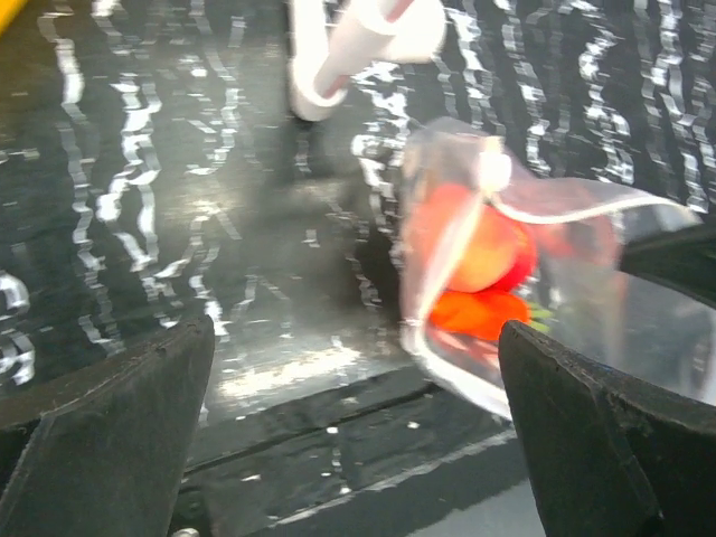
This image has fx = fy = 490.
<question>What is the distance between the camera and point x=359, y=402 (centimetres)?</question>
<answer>Somewhere near 43.2 centimetres.</answer>
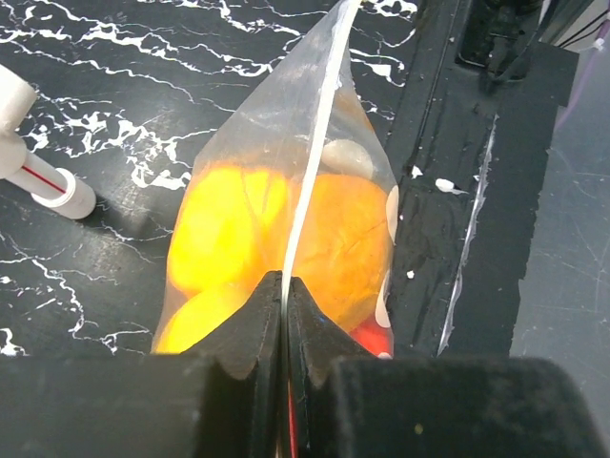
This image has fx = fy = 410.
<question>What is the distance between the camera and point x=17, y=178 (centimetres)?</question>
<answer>Somewhere near 27.1 centimetres.</answer>
